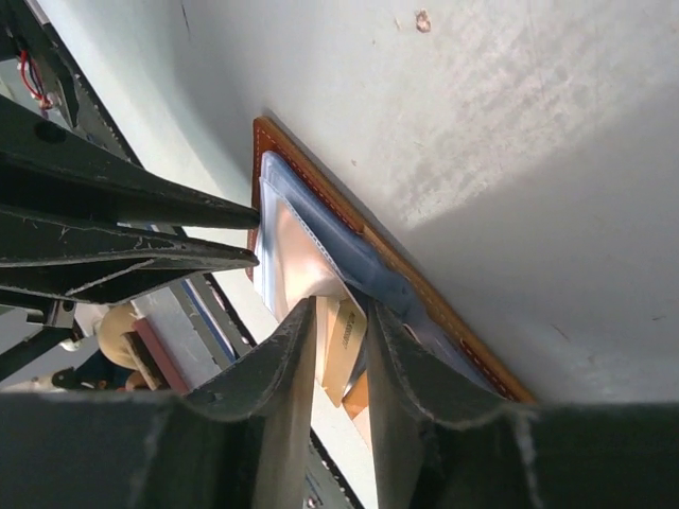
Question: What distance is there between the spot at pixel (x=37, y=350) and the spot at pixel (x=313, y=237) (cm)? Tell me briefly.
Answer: Straight line: 108.0 cm.

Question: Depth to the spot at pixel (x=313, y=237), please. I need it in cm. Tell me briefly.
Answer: It's about 14.8 cm away.

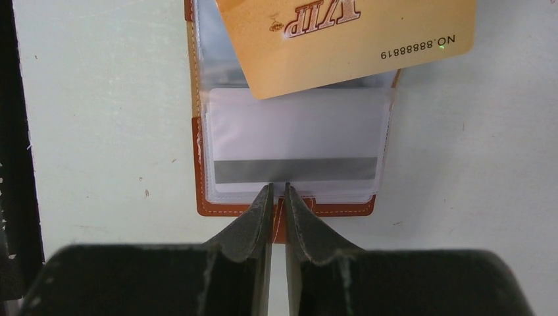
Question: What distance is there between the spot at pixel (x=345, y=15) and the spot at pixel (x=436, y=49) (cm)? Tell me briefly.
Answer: Straight line: 3.3 cm.

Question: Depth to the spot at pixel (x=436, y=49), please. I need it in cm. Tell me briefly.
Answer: It's about 9.6 cm away.

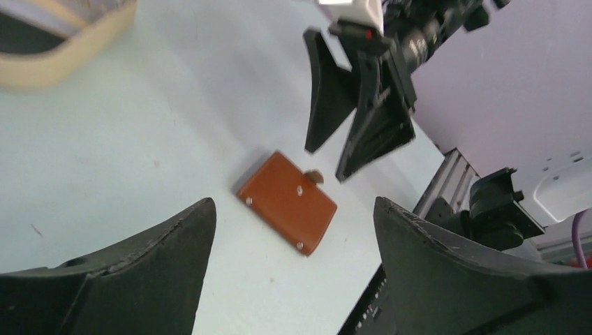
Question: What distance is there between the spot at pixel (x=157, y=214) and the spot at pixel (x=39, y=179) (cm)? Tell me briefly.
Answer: Straight line: 9.1 cm.

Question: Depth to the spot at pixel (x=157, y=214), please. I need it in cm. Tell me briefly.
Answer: It's about 26.9 cm away.

